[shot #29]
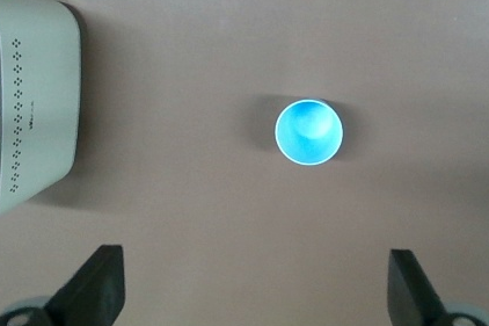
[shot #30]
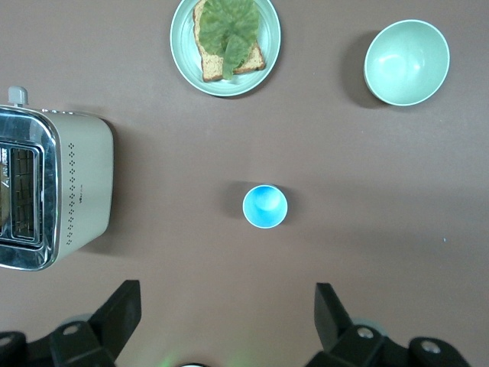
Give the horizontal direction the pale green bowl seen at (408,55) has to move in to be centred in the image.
left
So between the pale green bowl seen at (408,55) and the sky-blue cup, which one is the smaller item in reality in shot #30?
sky-blue cup
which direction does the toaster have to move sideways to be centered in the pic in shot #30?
right
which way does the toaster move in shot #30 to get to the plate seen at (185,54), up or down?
up
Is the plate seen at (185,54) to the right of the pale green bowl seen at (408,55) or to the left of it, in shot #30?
left
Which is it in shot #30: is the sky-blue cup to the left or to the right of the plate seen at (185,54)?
right
